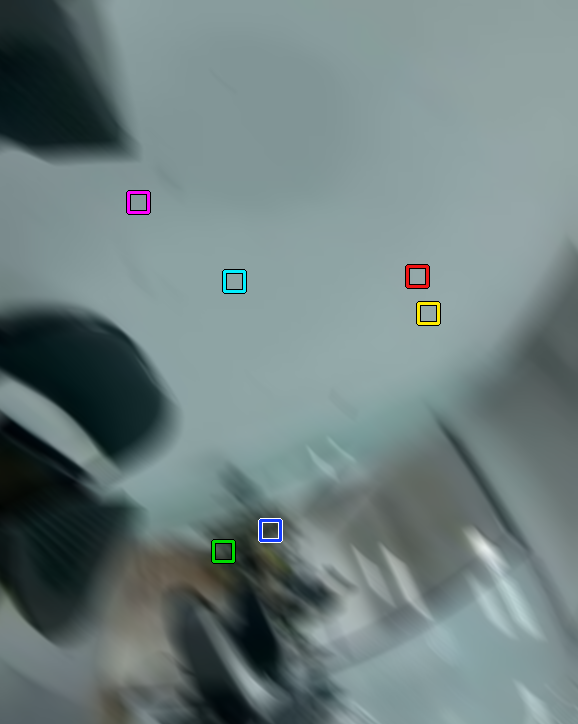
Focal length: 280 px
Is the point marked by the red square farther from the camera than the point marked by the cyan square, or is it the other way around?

the point marked by the red square

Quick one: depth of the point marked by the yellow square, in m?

0.749 meters

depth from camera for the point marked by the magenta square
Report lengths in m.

0.283 meters

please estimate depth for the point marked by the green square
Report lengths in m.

3.787 meters

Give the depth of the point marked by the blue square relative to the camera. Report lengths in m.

3.920 meters

